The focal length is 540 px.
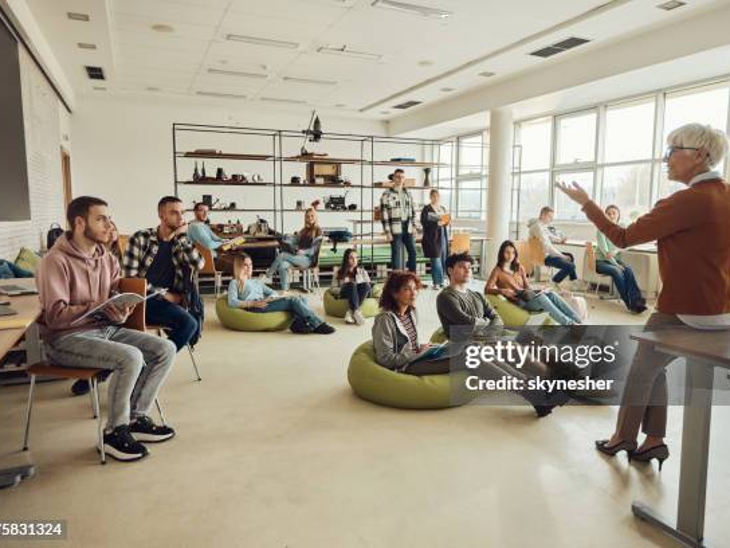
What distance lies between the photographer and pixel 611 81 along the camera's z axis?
724cm

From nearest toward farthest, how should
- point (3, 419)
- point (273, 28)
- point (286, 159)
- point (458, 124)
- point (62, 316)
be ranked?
point (62, 316) → point (3, 419) → point (273, 28) → point (286, 159) → point (458, 124)

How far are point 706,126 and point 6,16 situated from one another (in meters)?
6.08

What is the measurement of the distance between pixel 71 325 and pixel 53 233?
4094 millimetres

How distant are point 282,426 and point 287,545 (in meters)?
1.13

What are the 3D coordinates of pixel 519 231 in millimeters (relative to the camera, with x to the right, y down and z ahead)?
(3140, -856, 10916)

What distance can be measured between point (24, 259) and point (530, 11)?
5.55m

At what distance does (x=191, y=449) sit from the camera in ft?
9.37

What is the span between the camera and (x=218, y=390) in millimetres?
3789

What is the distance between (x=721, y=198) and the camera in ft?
6.98

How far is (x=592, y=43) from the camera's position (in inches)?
266

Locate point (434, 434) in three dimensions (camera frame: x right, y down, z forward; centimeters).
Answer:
(39, 90, 302)

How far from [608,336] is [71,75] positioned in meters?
8.74

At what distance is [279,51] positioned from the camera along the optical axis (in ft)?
23.9

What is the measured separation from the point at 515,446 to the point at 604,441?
1.53 ft

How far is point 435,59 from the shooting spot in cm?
763

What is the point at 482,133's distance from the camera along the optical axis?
482 inches

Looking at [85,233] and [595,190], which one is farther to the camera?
[595,190]

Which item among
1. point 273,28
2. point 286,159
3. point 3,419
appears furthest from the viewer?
point 286,159

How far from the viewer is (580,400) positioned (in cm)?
350

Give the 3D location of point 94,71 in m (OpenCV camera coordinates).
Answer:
(-4.16, -3.11, 8.44)

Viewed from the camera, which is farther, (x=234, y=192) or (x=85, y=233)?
(x=234, y=192)

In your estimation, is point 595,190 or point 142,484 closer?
point 142,484
